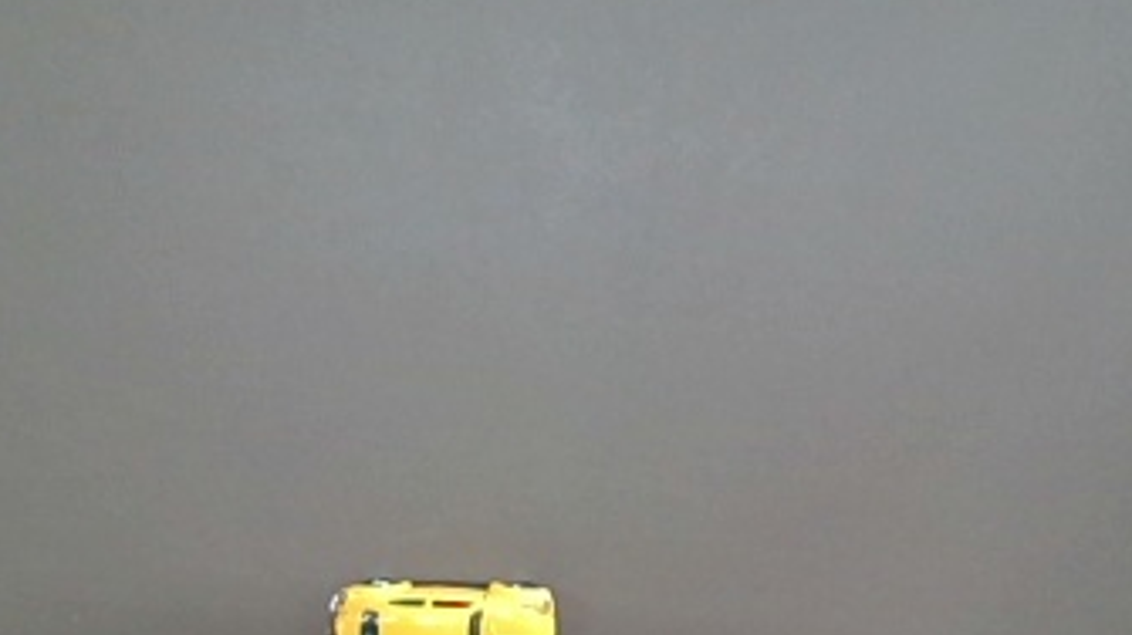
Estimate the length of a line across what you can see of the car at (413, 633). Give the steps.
Real size ~ 11.0 cm
Edge pixels: (329, 633), (559, 633)
Size in the image = 559 - 329 = 230 px
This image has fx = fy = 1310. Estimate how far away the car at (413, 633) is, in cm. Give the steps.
Distance = focal length * real size / size in the image = 1310 * 11.0 / 230 = 62.7 cm
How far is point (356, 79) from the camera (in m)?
0.626
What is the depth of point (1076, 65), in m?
0.620
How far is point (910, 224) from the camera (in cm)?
62.8
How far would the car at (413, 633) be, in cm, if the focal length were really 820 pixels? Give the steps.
Distance = focal length * real size / size in the image = 820 * 11.0 / 230 = 39.2 cm
